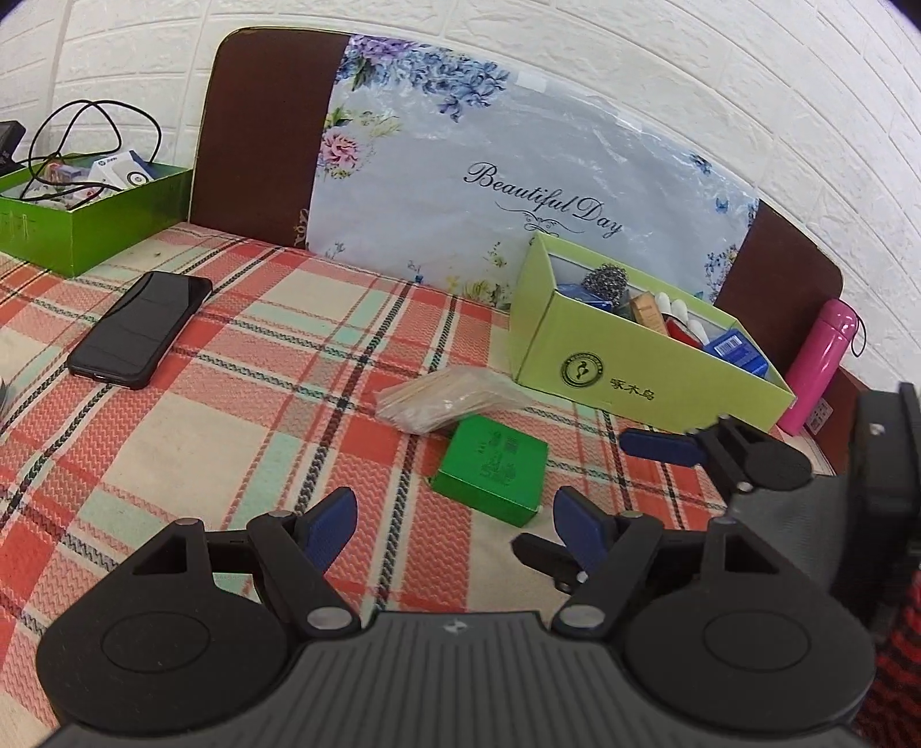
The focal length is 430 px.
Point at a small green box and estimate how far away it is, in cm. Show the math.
Pixel: (490, 469)
Edges: (446, 448), (543, 489)
Span in the image = √((543 − 446)² + (489 − 448)²) = 105 px
True span ≈ 6.2 cm
Depth = focal length × true span / span in the image = 430 × 6.2 / 105 = 25.4 cm
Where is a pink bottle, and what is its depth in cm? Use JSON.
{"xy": [818, 369], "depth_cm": 42.1}
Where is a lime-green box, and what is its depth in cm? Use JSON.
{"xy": [645, 369], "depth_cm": 33.1}
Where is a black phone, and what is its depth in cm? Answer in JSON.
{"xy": [139, 328], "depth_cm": 25.2}
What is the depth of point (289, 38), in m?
0.318
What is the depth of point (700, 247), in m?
0.417
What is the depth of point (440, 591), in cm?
19.6
